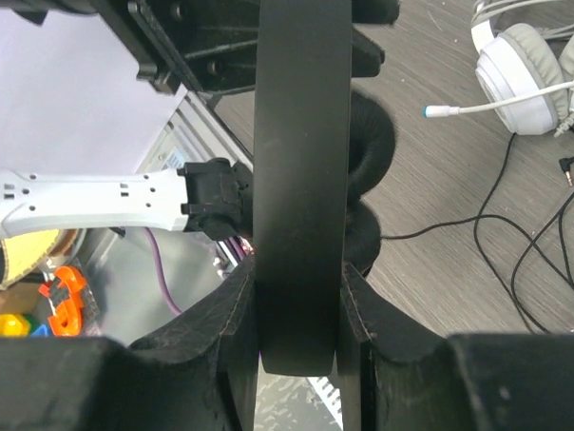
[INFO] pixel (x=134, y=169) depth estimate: 829 millimetres.
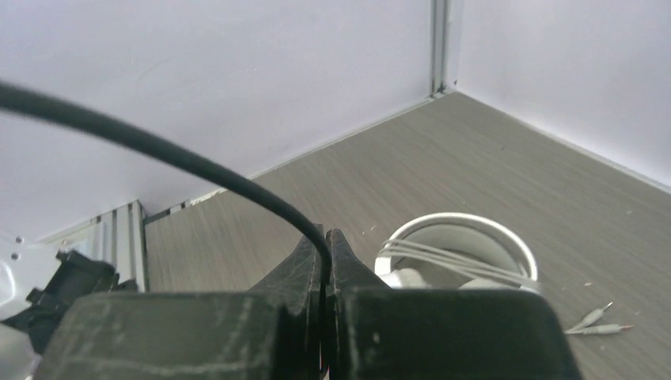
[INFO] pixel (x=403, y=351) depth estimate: 31 millimetres.
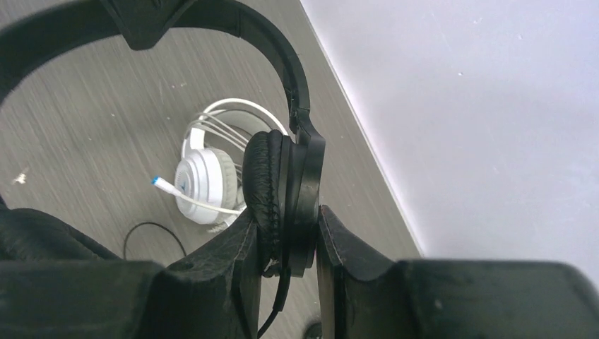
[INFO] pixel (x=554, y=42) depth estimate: 466 millimetres.
